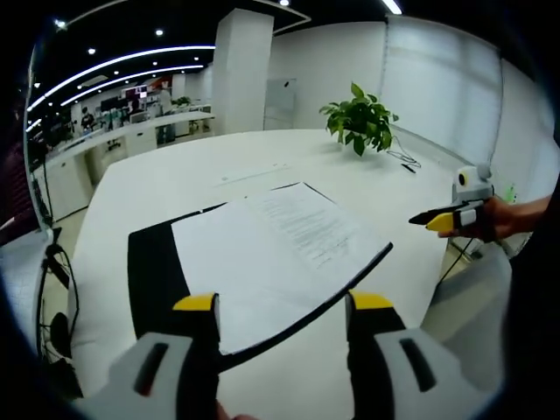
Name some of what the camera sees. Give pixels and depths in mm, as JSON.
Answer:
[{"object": "folder", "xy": [262, 253], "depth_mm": 309}]

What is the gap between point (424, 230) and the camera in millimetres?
407

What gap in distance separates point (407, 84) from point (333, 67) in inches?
47.56

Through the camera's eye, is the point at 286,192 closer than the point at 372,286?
No

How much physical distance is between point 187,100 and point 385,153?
17.918 ft

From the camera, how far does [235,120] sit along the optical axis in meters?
2.62

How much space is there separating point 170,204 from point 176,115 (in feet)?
8.86

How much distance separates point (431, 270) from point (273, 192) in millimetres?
440

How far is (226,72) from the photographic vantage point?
2.06 metres

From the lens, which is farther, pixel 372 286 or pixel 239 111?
pixel 239 111

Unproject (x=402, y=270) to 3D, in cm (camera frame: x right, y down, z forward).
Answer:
(23.9, 12.0, 29.5)

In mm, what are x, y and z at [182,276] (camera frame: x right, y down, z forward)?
(-161, 108, 252)

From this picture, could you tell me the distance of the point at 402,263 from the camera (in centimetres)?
31.0

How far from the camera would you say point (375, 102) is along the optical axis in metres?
0.77

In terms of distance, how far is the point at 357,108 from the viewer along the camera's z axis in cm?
76.1

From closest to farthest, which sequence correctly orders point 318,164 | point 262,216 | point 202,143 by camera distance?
point 262,216 < point 318,164 < point 202,143

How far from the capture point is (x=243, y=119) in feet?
8.84

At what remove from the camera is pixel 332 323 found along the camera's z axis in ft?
0.71
